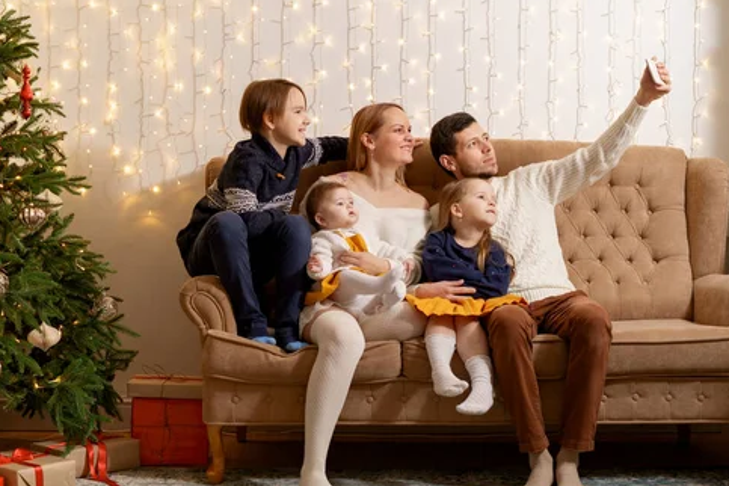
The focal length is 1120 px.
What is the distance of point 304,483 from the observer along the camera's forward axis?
2.88m

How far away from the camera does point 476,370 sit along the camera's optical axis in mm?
2965

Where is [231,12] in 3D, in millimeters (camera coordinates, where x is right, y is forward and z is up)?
(-455, 3833, 789)

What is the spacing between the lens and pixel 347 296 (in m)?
3.13

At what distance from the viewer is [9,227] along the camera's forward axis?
2.92 metres

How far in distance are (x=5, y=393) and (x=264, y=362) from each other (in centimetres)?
69

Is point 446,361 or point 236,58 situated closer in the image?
point 446,361

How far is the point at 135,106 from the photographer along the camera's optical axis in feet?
12.6

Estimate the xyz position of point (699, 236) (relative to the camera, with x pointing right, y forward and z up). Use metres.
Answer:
(1.08, 3.62, 0.02)

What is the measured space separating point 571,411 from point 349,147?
1140 mm

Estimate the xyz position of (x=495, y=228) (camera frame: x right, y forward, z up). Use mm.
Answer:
(399, 3415, 44)

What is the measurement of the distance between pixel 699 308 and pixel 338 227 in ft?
3.69

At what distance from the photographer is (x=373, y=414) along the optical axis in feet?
9.97

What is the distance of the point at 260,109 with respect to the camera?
3388mm

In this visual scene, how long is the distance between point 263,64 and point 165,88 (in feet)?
1.14

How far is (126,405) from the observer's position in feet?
12.7

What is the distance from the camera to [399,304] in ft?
10.2

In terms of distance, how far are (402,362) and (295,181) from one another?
29.2 inches

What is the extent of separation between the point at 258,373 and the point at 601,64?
1704mm

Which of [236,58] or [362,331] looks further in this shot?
[236,58]

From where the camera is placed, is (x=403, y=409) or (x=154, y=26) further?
(x=154, y=26)
